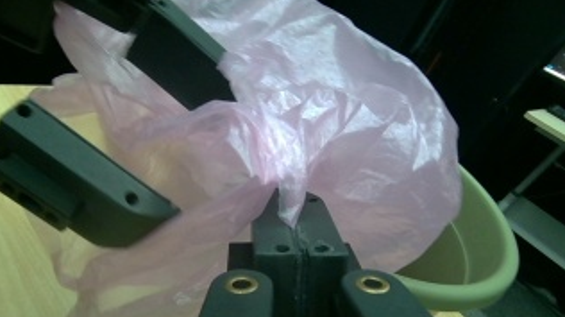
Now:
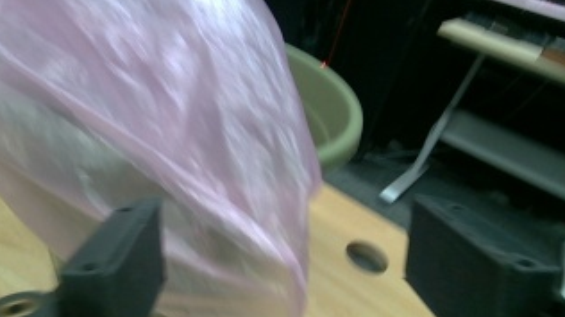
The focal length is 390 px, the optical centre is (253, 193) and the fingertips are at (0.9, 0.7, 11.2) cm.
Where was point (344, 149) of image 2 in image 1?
[491, 293]
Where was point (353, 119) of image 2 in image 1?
[508, 259]
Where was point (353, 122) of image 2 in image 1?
[507, 263]
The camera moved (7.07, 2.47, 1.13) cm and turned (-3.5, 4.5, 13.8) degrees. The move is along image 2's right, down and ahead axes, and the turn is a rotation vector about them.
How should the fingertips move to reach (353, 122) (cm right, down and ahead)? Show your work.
Same point in image 1: (507, 263)
Lens distortion: small
Without the rotation = (507, 263) rotated by (3.5, -4.5, -13.8) degrees = (471, 181)
Shift in x = 471 − 353 = 118 px
Pixels from centre = 471 − 253 = 218 px
Depth = (focal length × move right − pixels from centre × move ahead) ÷ shift = (390 × 7.07 − 218 × 1.13) ÷ 118 = (2757.3 − 246.34) ÷ 118 = 2510.96 ÷ 118 = 21.3 cm
Right of the camera = (x − centre x) × depth ÷ focal length = (353 − 253) × 21.3 ÷ 390 = 5.5 cm
Down from the camera = (y − centre y) × depth ÷ focal length = (122 − 193) × 21.3 ÷ 390 = -3.9 cm
Offset = (right, down, depth) − fingertips = (5.5, -3.9, 21.3) − (0.9, 0.7, 11.2) = (4.6, -4.6, 10.1) cm
Between the fingers? no
